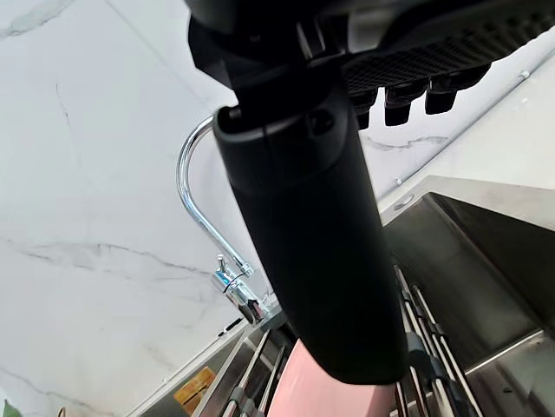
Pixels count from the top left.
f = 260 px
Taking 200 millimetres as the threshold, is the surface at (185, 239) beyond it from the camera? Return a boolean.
true
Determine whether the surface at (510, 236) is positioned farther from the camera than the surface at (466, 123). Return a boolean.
false
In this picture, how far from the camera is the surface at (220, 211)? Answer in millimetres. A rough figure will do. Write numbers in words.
four hundred eighty-seven millimetres
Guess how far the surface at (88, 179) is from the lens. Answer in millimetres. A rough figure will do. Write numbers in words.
four hundred seventy-six millimetres
